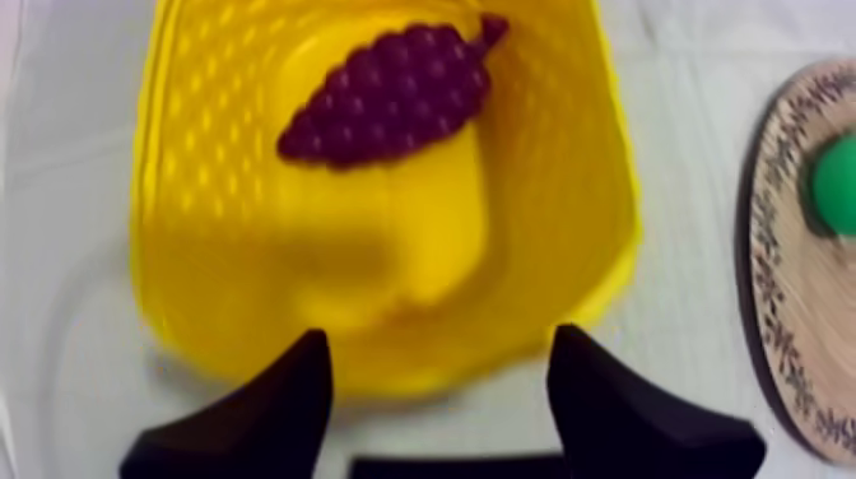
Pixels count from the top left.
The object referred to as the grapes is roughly 128 millimetres long.
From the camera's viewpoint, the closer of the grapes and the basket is the basket.
